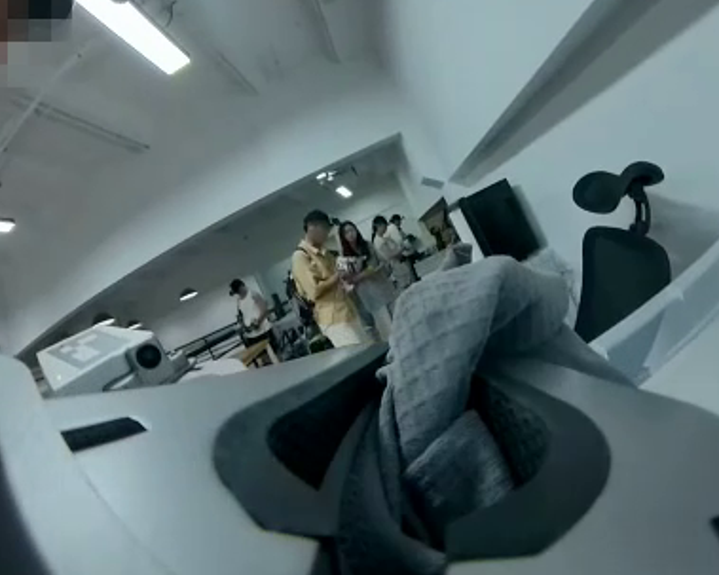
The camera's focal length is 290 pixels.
camera-to-point (209,12) distance = 1.43 m
farther from viewpoint point (414,143) vs point (158,230) = point (158,230)
estimated 3D distance, point (526,67) to point (209,12) = 2.27 m
point (374,97) z distance from camera = 2.43 m
depth at point (526,67) = 0.64 m
